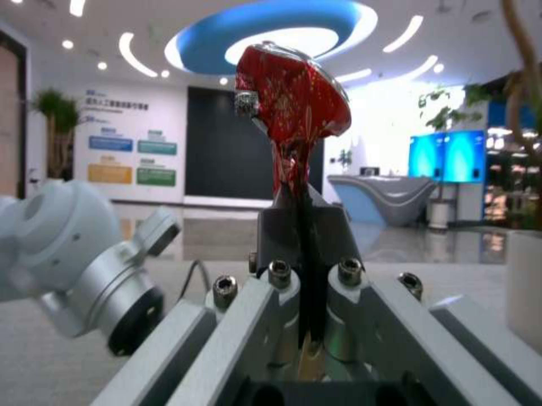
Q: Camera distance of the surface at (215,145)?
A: Approximately 6236 mm.
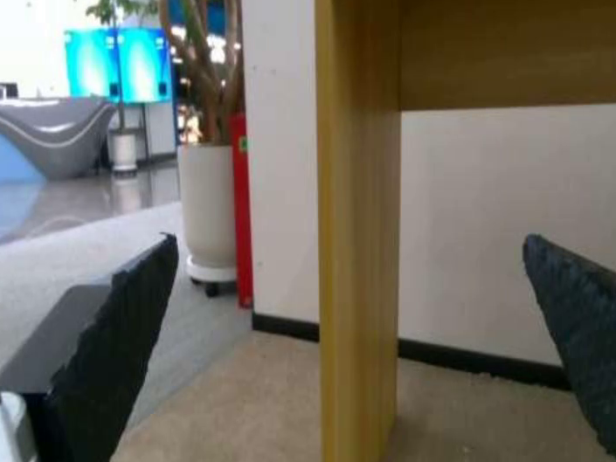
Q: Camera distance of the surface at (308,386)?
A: Approximately 1139 mm.
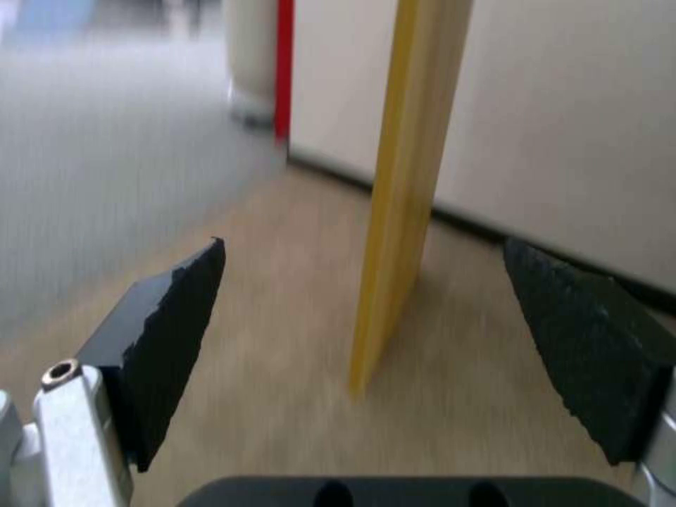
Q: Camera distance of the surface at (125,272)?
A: Approximately 742 mm.
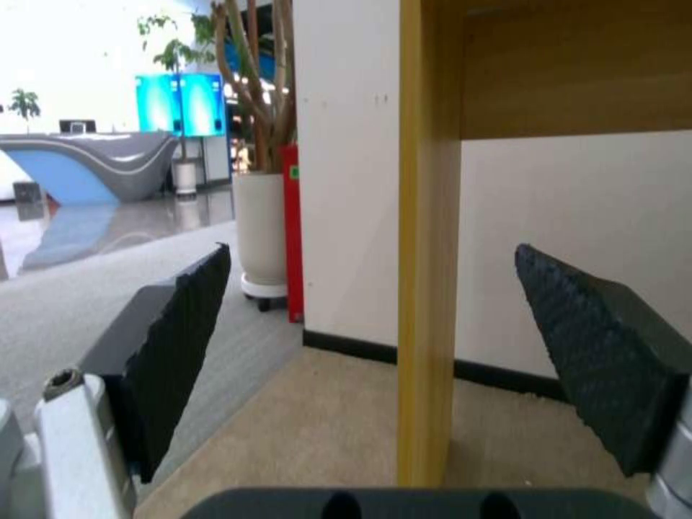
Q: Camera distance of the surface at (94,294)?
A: Approximately 1874 mm.
